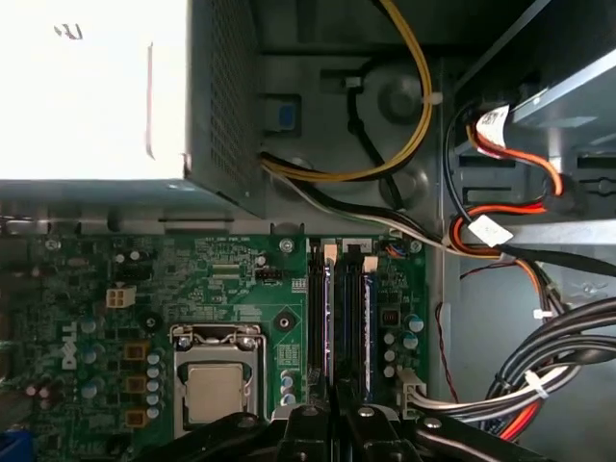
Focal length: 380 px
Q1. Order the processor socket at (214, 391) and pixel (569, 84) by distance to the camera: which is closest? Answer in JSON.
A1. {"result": "pixel (569, 84)"}

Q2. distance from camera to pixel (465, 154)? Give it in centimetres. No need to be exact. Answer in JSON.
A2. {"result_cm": 22}

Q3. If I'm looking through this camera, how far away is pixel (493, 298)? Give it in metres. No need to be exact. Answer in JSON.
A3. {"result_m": 0.23}

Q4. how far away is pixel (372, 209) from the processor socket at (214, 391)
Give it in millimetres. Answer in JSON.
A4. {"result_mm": 133}

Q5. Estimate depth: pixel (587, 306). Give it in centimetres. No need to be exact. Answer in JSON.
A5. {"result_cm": 16}

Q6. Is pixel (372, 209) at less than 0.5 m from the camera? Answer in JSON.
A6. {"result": true}

